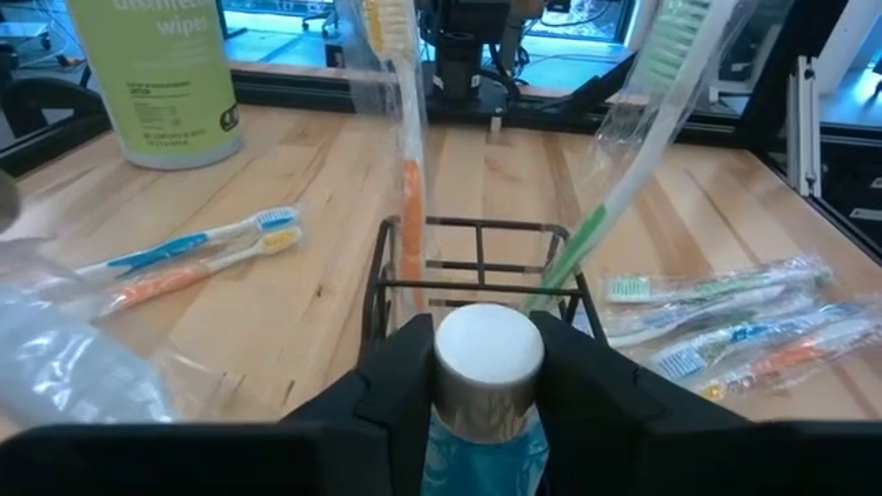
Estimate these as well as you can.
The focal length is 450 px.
[INFO] physical length of the white cap at (488, 339): 2.8 centimetres
[INFO] width of the white cap at (488, 339) in scene: 1.9 centimetres
[INFO] dist the toothbrush at (270, 219) to the white cap at (488, 339): 28.1 centimetres
[INFO] viewer distance to the white cap at (488, 339): 9.1 centimetres
